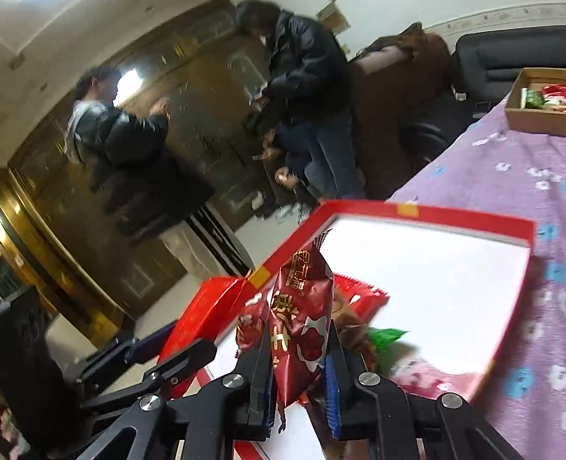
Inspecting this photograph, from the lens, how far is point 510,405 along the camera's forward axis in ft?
0.303

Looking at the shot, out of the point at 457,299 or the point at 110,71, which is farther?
the point at 110,71

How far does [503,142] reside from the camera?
0.936 feet

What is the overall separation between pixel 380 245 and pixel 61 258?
327.3cm

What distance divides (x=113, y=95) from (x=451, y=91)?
1712 mm

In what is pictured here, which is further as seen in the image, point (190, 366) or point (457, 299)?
point (457, 299)

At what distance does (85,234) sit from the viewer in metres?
2.447

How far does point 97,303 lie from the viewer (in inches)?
99.54

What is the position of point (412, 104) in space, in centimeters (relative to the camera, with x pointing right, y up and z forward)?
(66.9, 68.4, 123.9)

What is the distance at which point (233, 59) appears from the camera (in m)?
2.716

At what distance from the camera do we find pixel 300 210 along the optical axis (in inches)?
88.95

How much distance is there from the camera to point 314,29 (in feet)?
2.943

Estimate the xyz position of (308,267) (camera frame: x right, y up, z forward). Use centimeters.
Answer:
(1.0, -1.4, 10.2)

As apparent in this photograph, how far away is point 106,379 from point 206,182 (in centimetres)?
100.1

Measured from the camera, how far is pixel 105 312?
2.568m

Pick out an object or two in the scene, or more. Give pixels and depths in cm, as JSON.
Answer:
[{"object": "dark red snack packet", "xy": [302, 329], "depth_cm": 8.6}]

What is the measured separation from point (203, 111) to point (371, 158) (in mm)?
2159

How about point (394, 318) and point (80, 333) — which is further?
point (80, 333)
